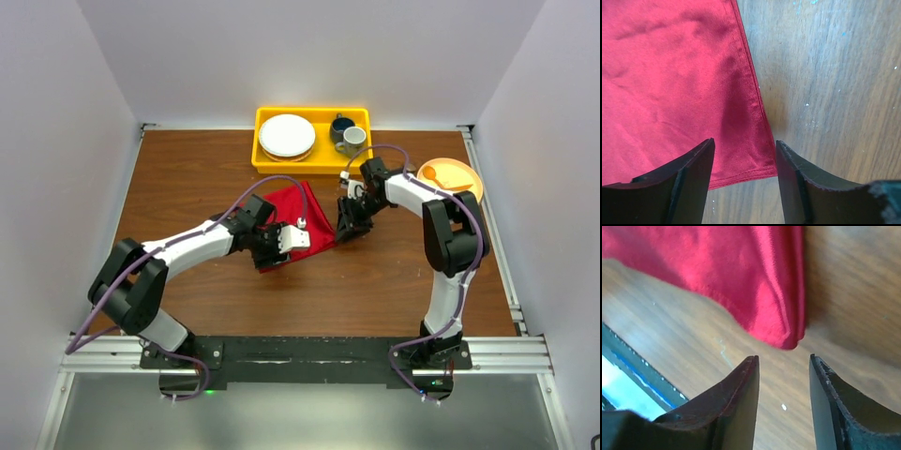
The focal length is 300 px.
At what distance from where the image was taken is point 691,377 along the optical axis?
0.340 m

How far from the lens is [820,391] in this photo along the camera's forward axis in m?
0.104

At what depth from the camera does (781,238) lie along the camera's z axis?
0.412ft

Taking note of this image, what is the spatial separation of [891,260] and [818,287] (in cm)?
3.9

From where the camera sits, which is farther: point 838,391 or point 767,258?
point 767,258

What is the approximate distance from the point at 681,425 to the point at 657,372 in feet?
1.195

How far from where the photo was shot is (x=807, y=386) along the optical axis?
198mm

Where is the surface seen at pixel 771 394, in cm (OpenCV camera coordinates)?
(1.6, 4.5, 23.9)

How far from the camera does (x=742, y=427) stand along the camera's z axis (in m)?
0.097

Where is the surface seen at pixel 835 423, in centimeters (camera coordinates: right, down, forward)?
(2.1, 2.2, 7.4)

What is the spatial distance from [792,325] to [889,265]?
0.179 ft

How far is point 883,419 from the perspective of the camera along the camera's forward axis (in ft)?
0.235

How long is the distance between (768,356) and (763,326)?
0.168 ft

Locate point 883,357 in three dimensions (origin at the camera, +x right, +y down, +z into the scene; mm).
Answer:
(64, 9, 138)

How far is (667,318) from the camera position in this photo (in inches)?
11.14

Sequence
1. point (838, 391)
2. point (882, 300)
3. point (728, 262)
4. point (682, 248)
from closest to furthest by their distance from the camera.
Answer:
point (838, 391) < point (882, 300) < point (728, 262) < point (682, 248)

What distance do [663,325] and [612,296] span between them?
0.092 meters

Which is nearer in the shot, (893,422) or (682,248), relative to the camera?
(893,422)

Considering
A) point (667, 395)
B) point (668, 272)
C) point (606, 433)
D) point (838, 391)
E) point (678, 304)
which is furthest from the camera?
point (667, 395)

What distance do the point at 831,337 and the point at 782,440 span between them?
0.519 feet

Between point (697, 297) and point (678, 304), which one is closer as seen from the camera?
point (697, 297)

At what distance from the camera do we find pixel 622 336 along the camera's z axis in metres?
0.425

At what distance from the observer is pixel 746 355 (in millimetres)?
228
